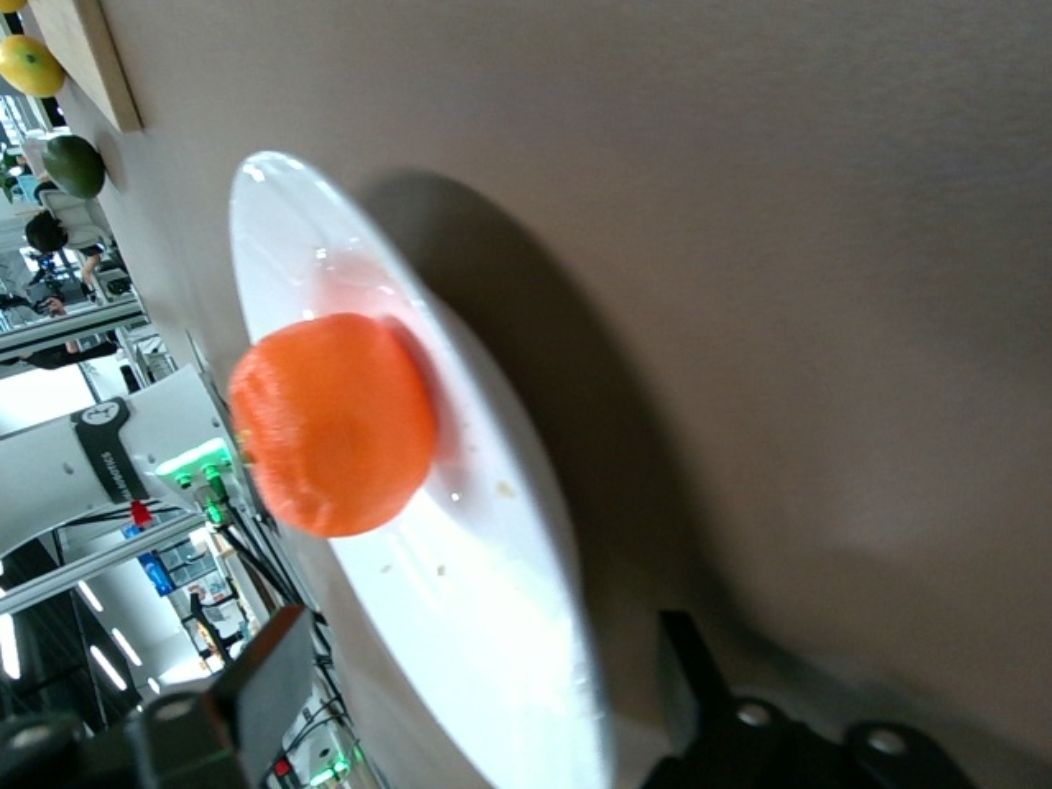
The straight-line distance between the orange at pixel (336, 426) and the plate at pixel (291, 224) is 2.5 inches.
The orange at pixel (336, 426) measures 2.5 inches across.
